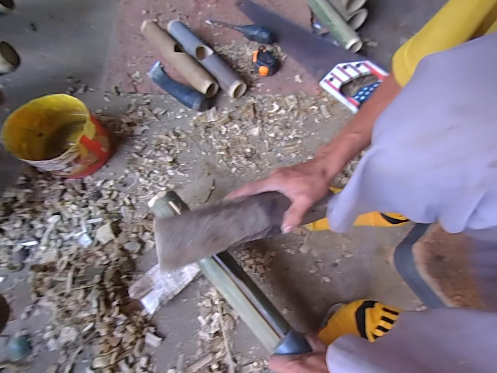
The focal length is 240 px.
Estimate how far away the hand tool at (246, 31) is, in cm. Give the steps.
Edge pixels: (206, 19), (276, 40)
Actual size parallel to the image plane ≈ 20.6 cm
Size in pixels = sqrt((276 - 206)^2 + (40 - 19)^2) = 73 px
Depth = focal length * actual size / size in pixels = 240 * 20.6 / 73 = 67.7 cm
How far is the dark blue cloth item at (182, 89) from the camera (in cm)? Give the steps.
Edge pixels: (151, 68), (206, 110)
Actual size parallel to the image plane ≈ 17.6 cm
Size in pixels = sqrt((206 - 151)^2 + (110 - 68)^2) = 69 px
Depth = focal length * actual size / size in pixels = 240 * 17.6 / 69 = 61.2 cm
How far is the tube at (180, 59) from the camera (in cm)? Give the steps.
Edge pixels: (143, 22), (215, 94)
Actual size parallel to the image plane ≈ 26.8 cm
Size in pixels = sqrt((215 - 143)^2 + (94 - 22)^2) = 102 px
Depth = focal length * actual size / size in pixels = 240 * 26.8 / 102 = 63.1 cm
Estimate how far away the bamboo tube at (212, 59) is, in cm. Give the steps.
Edge pixels: (172, 20), (242, 95)
Actual size parallel to the image plane ≈ 27.0 cm
Size in pixels = sqrt((242 - 172)^2 + (95 - 20)^2) = 103 px
Depth = focal length * actual size / size in pixels = 240 * 27.0 / 103 = 62.9 cm
